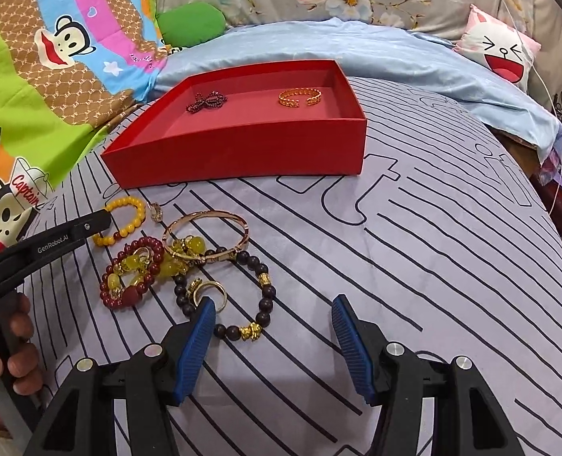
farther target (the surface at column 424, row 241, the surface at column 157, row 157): The surface at column 157, row 157
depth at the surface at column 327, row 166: 0.190 m
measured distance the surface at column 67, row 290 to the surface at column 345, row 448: 0.239 m
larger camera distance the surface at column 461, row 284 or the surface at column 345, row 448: The surface at column 461, row 284
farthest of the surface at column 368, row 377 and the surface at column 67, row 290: The surface at column 67, row 290
